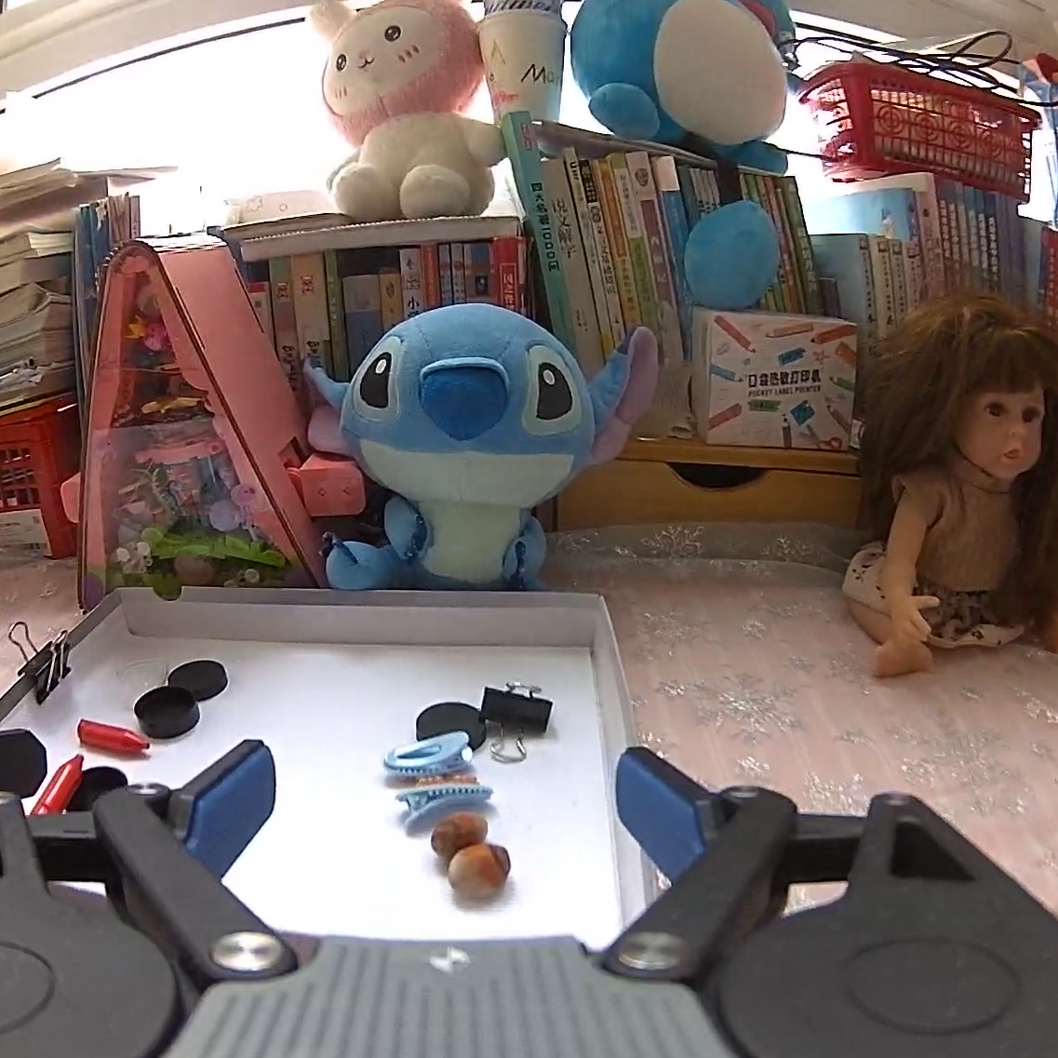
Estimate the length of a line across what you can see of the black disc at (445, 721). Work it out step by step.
Real size: about 3.3 cm
Opposite edges: (418, 716), (485, 729)
Size in pixels = sqrt((485 - 418)^2 + (729 - 716)^2) = 68 px
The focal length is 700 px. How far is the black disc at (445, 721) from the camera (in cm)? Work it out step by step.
Distance from the camera = focal length * real size / size in pixels = 700 * 3.3 / 68 = 34.0 cm
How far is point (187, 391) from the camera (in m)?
0.391
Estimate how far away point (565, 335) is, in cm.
48.8
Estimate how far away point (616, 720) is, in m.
0.301
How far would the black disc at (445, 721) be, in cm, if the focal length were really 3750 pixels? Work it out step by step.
Distance from the camera = focal length * real size / size in pixels = 3750 * 3.3 / 68 = 182.0 cm
